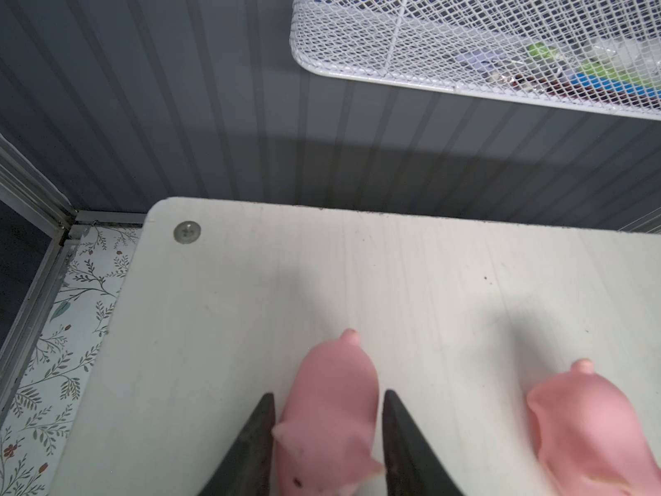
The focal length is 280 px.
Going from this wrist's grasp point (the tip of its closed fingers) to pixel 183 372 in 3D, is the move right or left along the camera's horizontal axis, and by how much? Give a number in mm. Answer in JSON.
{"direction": "left", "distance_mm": 54}

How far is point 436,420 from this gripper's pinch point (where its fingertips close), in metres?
0.05

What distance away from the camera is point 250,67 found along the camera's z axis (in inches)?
12.68

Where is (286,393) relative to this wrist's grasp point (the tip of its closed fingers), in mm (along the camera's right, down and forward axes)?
(-16, 1, 13)

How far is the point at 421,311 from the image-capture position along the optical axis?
130mm

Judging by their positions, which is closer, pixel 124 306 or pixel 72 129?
pixel 124 306

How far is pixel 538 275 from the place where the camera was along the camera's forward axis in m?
0.15

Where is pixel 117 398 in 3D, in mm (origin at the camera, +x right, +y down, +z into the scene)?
(-76, 50, 99)

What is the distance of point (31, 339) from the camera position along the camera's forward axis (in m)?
0.41

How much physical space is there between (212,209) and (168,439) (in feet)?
0.30

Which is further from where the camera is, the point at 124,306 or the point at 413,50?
the point at 413,50

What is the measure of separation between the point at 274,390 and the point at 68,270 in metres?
0.53

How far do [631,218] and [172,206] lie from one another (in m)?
0.88

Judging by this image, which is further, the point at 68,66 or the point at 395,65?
the point at 68,66

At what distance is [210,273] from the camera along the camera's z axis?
12.4 centimetres

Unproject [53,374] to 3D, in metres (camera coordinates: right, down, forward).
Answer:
(-0.385, 0.164, 0.384)

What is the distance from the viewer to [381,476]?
97 mm

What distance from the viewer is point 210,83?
336 millimetres

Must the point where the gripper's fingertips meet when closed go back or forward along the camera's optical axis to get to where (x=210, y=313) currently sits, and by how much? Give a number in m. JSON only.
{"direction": "forward", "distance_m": 0.022}

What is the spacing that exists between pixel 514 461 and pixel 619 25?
328 millimetres

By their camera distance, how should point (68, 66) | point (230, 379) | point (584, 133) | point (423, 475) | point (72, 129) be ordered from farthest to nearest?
point (584, 133) > point (72, 129) > point (68, 66) > point (230, 379) > point (423, 475)

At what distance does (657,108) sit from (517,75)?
0.13 m

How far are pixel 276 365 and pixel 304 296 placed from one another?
29 mm

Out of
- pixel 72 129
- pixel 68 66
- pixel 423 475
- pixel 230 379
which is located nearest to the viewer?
pixel 423 475

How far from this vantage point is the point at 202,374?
106 millimetres

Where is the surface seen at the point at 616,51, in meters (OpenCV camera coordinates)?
(0.250, -0.161, 0.244)

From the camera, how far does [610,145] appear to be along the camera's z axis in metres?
0.44
